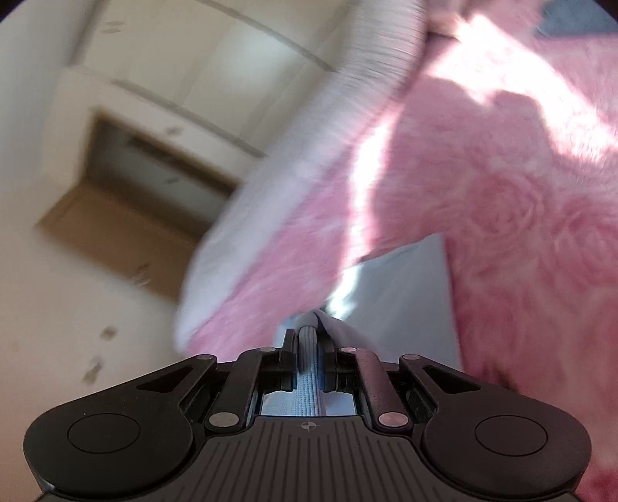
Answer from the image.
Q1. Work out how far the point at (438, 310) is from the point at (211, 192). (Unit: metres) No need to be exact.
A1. 3.2m

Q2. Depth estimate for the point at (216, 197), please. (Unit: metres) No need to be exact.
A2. 3.1m

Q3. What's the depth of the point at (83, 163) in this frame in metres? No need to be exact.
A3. 1.9m

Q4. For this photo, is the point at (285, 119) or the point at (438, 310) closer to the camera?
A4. The point at (438, 310)

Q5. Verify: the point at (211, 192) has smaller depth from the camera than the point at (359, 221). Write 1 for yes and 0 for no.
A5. 0

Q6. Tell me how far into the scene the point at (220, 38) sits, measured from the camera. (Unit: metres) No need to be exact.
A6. 1.4m

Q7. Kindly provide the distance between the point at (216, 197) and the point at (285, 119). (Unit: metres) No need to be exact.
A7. 1.5m

